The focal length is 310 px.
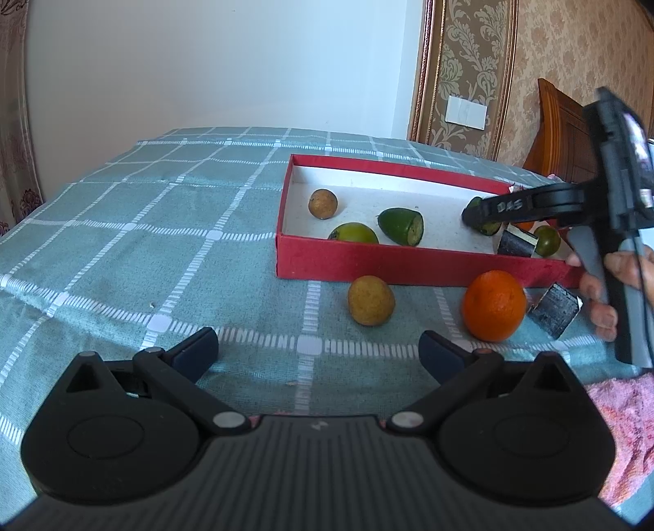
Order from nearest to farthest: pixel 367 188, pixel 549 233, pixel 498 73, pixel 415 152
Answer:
pixel 549 233 → pixel 367 188 → pixel 415 152 → pixel 498 73

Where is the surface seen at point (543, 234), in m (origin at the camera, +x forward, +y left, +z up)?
(0.255, -0.235, 0.025)

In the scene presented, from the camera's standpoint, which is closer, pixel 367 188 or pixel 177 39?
pixel 367 188

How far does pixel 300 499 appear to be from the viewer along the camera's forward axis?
0.04 metres

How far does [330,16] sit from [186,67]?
0.42m

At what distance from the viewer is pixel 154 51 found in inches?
23.80

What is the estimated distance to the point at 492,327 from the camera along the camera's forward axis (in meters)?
0.15

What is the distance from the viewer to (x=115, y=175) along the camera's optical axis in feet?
1.14

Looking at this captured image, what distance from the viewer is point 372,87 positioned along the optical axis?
0.80 metres

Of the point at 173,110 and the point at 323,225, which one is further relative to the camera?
the point at 173,110

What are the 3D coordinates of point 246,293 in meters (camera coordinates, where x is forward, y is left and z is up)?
(0.187, 0.045, -0.022)

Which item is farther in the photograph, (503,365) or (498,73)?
(498,73)

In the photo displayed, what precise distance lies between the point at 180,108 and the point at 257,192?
620 millimetres

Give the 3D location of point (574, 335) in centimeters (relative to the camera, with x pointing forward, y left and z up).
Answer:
(16.7, -19.7, -6.0)

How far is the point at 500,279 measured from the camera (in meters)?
0.16

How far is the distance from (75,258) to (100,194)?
145mm

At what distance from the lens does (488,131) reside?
2.872ft

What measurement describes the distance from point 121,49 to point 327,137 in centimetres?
66.5

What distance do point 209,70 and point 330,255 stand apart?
77.5 cm

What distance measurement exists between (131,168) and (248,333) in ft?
1.21

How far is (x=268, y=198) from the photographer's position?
12.26 inches

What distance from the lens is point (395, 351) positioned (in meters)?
0.16

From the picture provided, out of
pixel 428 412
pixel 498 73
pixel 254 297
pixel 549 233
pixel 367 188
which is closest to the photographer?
pixel 428 412
